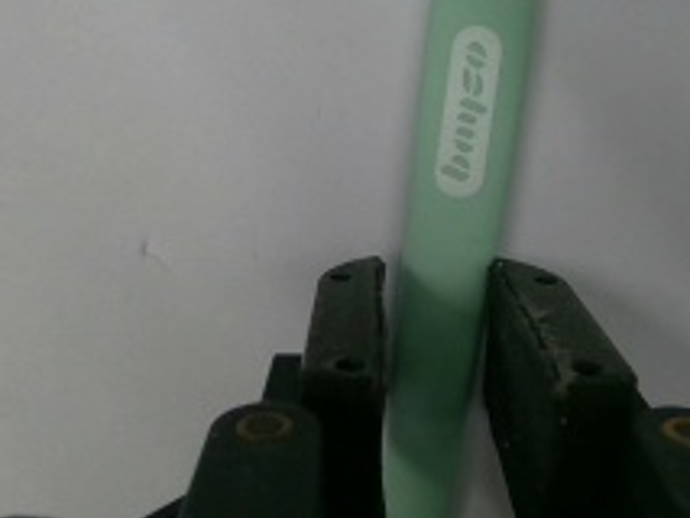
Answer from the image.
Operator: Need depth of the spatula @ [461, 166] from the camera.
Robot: Close to 11.1 centimetres.
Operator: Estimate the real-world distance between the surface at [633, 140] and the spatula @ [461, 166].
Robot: roughly 2.8 centimetres
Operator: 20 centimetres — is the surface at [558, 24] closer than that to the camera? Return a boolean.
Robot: True
